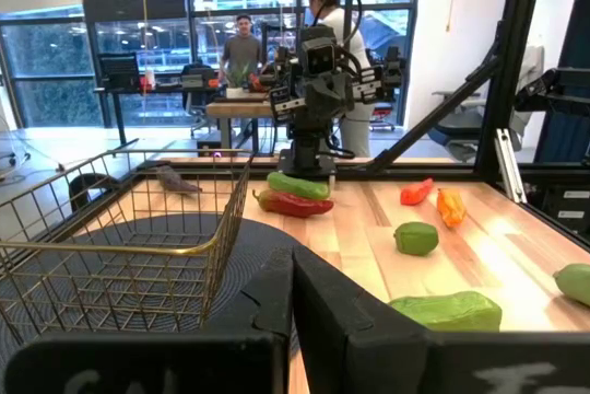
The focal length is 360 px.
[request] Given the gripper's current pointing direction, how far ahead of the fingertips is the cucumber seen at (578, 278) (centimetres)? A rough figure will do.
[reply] 21 centimetres
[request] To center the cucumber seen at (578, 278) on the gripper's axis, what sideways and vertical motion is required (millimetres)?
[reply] right by 313 millimetres, down by 138 millimetres
